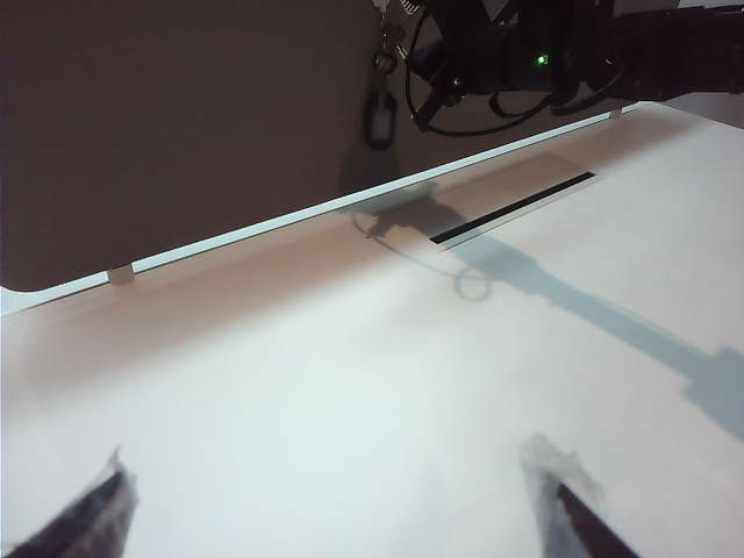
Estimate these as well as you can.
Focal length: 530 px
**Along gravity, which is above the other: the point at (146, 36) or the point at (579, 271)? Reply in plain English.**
It's the point at (146, 36).

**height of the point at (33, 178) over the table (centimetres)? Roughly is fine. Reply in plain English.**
It's 13 cm up.

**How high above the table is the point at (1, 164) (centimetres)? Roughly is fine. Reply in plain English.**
Its height is 14 cm.

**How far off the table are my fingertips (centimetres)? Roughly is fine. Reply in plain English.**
The drop is 24 cm.

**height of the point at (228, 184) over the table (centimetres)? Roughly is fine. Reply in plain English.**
Its height is 8 cm.

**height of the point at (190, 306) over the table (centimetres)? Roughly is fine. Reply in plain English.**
It's 0 cm up.

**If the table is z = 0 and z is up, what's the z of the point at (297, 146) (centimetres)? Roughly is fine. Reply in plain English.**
Its height is 10 cm.

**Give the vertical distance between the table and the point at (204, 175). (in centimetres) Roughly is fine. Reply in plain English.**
It's 9 cm up.

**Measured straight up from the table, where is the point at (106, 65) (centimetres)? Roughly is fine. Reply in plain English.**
Its height is 21 cm.

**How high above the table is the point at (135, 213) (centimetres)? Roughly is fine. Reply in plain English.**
Its height is 7 cm.

